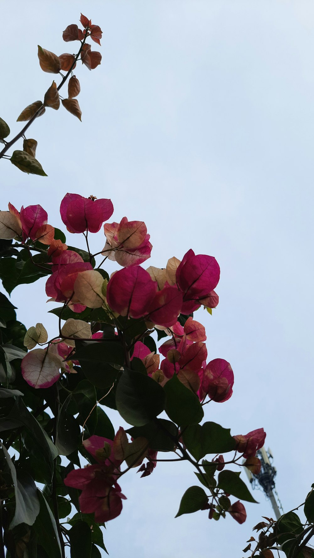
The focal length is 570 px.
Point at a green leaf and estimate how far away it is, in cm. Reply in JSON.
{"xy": [67, 430], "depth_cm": 46.0}
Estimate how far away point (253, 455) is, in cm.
37.1
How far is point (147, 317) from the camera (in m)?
0.356
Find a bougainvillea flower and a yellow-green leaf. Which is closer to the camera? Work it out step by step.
Bougainvillea flower: pixel (196, 279), depth: about 39.1 cm
Yellow-green leaf: pixel (27, 163), depth: about 57.1 cm
Comparison: 39.1 < 57.1
Closer: bougainvillea flower
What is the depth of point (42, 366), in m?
0.427
